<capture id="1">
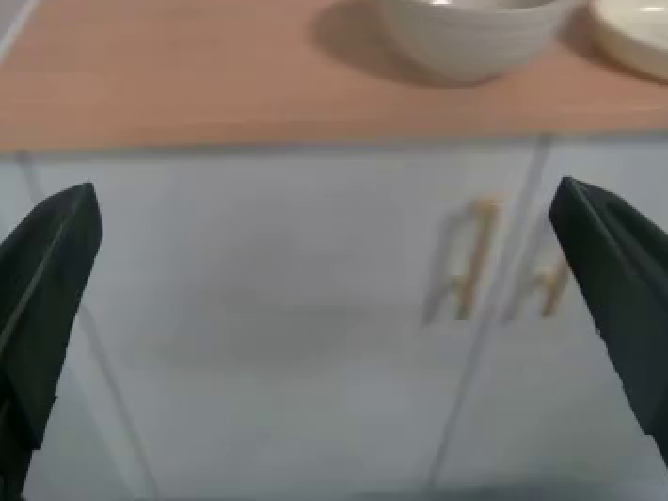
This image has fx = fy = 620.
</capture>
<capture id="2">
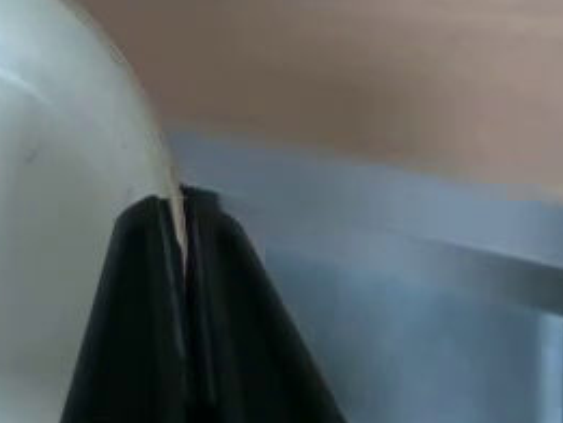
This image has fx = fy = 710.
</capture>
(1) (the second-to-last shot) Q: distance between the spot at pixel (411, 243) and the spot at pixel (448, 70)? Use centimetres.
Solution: Straight line: 14.1 cm.
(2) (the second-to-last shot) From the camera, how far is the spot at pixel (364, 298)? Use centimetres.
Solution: Close to 53.7 cm.
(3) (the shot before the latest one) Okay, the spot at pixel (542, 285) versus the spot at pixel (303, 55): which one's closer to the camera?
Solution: The spot at pixel (303, 55) is closer to the camera.
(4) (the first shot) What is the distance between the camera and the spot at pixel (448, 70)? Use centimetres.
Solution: 41.1 cm, roughly.
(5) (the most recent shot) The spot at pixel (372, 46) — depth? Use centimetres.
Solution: About 21.8 cm.
